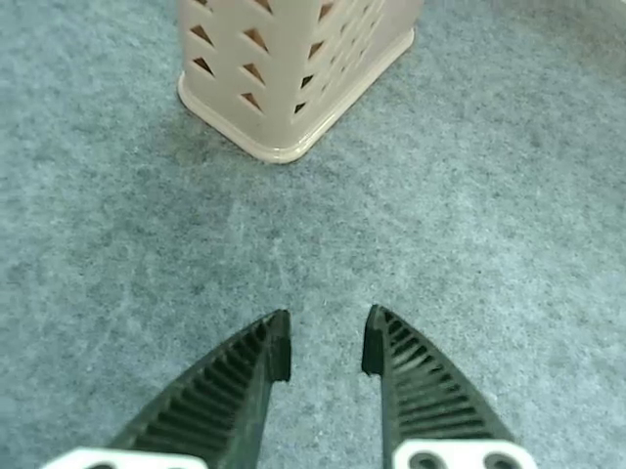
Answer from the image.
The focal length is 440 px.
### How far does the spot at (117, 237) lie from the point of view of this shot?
17.8 centimeters

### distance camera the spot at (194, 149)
20.4 centimeters

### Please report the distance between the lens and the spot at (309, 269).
18.9 centimeters

